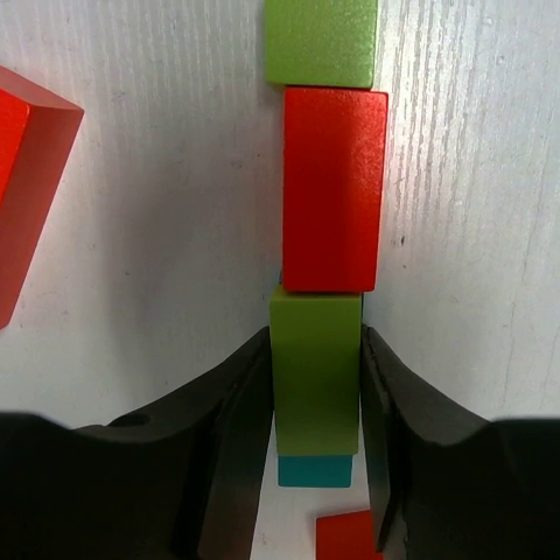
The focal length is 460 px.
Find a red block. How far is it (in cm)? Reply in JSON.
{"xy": [335, 127], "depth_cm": 10.7}
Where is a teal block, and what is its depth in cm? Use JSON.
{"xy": [326, 471], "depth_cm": 15.0}
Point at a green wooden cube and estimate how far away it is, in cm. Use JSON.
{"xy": [320, 41], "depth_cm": 10.0}
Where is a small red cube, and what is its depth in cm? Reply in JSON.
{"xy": [343, 536], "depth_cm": 16.6}
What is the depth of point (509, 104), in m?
0.130
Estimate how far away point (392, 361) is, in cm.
11.2
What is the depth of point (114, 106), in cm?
12.7
